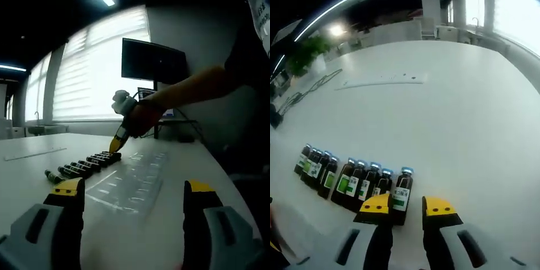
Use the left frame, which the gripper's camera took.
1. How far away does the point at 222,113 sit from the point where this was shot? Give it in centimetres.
Around 93.8 centimetres.
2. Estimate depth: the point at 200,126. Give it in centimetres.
Estimated at 104.3 centimetres.
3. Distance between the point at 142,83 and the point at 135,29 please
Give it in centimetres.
Straight line: 93.3 centimetres.
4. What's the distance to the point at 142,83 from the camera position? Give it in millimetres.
I'd say 1247 millimetres.
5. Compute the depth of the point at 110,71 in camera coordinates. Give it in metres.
Somewhere near 1.386 metres.
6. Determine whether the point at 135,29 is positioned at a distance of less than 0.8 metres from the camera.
no
